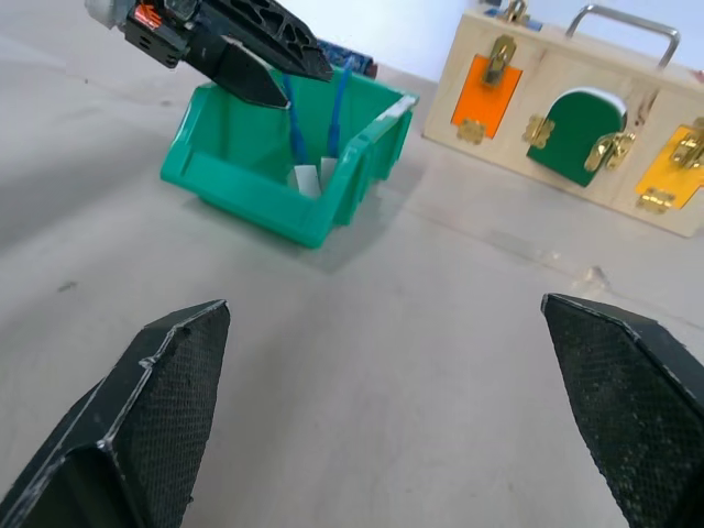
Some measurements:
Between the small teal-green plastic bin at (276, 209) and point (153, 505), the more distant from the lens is the small teal-green plastic bin at (276, 209).
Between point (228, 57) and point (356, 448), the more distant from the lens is point (228, 57).
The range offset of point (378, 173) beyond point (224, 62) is 10.6 centimeters.
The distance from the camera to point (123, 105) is 38.2 centimeters.
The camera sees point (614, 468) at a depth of 7.5 centimeters.
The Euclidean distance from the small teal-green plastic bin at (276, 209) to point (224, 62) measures 9.1 centimeters.
